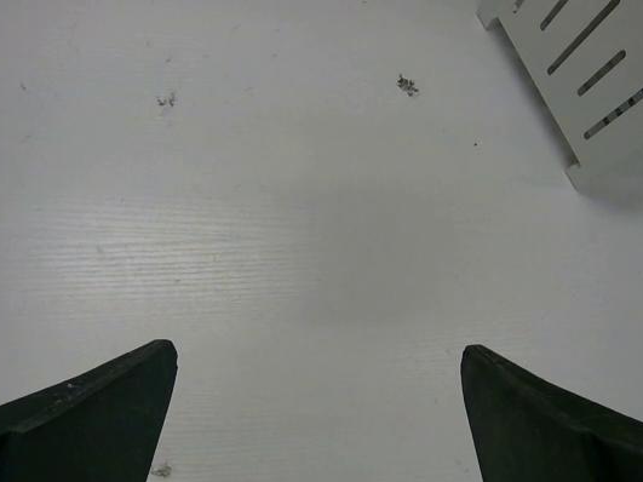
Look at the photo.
the white holder @ x=626, y=78 forward distance from tips along the tool axis ... 250 mm
side shift to align with the white holder @ x=626, y=78 ... right 212 mm
